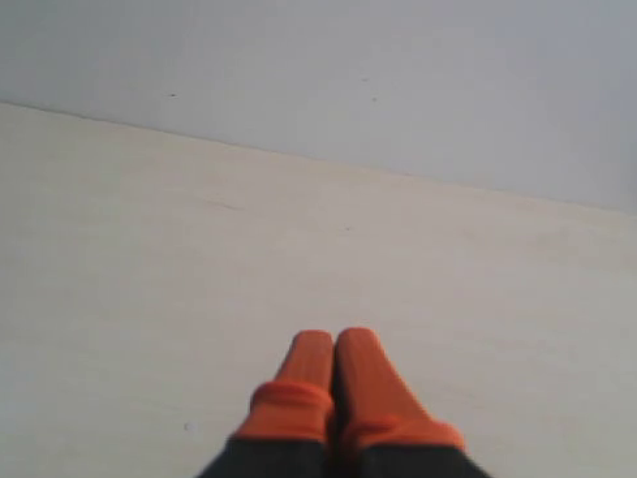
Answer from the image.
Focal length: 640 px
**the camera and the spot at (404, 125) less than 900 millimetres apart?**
Yes

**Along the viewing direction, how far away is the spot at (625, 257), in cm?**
Around 64.0 centimetres.

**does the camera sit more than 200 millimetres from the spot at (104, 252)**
Yes

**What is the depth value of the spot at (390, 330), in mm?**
Roughly 473 millimetres.

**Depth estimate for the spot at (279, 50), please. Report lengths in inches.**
That's 24.2 inches.

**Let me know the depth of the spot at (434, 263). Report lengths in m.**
0.564 metres from the camera.

